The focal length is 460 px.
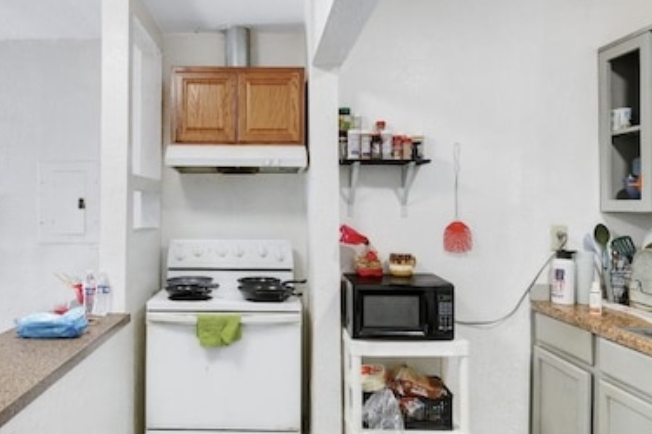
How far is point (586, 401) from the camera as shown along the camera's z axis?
86.5 inches

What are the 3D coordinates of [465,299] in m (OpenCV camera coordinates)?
(0.68, 0.42, 2.58)

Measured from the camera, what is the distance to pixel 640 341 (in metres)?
1.94

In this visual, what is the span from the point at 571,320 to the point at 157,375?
6.18ft

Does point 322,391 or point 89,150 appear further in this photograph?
point 89,150

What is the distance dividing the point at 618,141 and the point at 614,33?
560mm

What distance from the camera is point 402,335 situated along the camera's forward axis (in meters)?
2.15

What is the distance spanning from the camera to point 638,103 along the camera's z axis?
8.36 ft

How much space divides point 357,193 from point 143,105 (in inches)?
49.7

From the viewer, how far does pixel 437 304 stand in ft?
7.08

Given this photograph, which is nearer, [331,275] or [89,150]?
[331,275]

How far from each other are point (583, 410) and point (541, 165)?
115 cm

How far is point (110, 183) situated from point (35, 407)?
41.8 inches

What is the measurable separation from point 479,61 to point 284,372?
1.87 m

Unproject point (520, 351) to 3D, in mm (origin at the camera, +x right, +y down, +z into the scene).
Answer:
(947, 680, 2598)

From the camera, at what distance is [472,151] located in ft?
8.48

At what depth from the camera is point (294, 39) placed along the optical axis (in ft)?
9.35

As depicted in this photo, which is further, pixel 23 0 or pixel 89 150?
pixel 89 150

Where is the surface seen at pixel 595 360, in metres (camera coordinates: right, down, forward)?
(1.07, 0.59, 2.17)

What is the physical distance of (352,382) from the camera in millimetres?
2105

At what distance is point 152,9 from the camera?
241 cm
